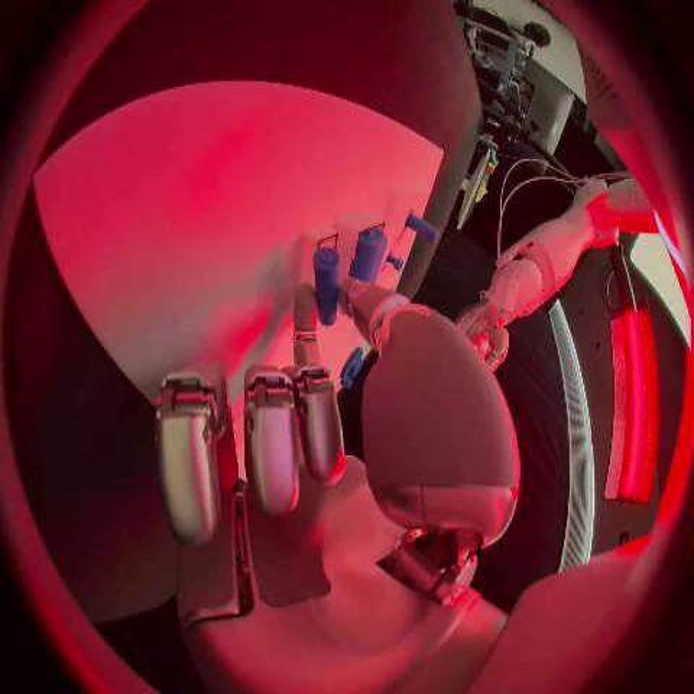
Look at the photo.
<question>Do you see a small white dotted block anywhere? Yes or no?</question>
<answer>No.</answer>
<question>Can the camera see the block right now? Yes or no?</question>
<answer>Yes.</answer>
